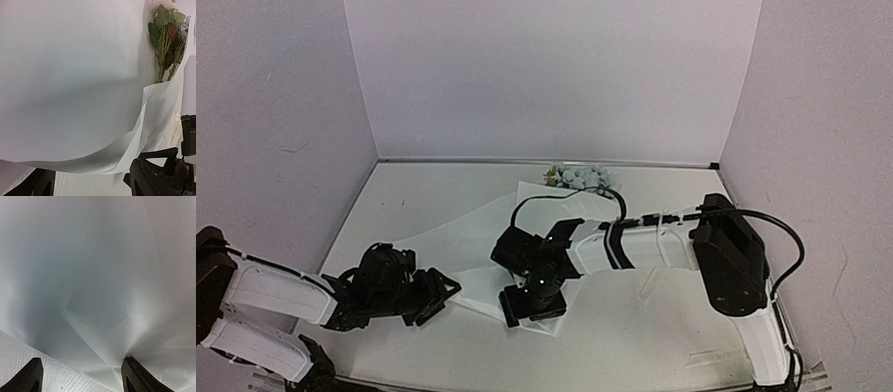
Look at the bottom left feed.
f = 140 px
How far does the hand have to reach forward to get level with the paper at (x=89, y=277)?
The paper at (x=89, y=277) is 1.7 centimeters ahead.
